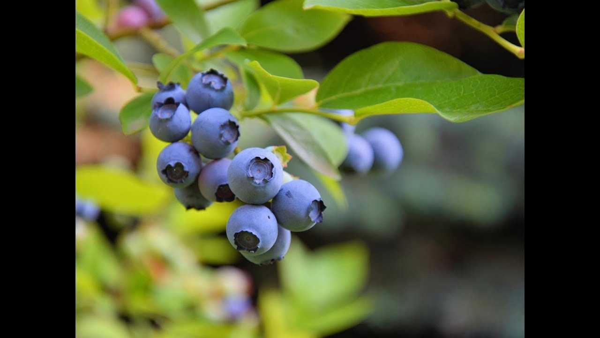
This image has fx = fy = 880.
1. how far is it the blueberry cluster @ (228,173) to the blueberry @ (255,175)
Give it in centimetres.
0.8cm
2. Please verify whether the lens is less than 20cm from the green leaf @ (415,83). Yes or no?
no
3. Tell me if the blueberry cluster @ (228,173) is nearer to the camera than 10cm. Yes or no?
no
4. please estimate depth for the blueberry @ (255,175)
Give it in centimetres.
22.6cm
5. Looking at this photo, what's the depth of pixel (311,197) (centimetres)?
23.1cm
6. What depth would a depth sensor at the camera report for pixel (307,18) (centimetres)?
31.0cm
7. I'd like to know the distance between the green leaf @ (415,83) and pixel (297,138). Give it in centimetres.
4.3cm
